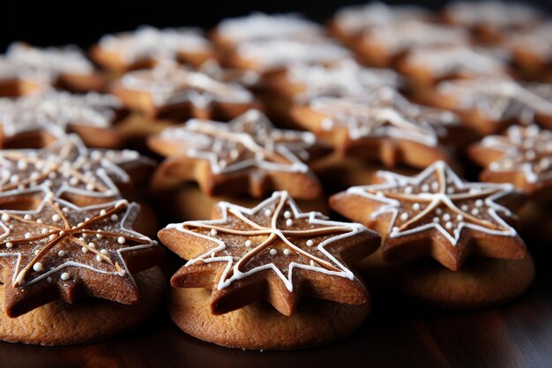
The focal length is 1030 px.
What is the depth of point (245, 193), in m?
0.37
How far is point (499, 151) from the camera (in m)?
0.40
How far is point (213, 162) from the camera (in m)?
0.37
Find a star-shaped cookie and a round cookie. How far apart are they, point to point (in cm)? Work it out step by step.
Star-shaped cookie: at (270, 255), depth ~ 31.0 cm
Round cookie: at (264, 322), depth ~ 31.3 cm
Gap in the image plane ~ 2.1 cm
Depth gap = 31.3 - 31.0 = 0.3 cm
Total distance = sqrt(gap in the image plane**2 + depth gap**2) = sqrt(2.1**2 + 0.3**2) = 2.1 cm
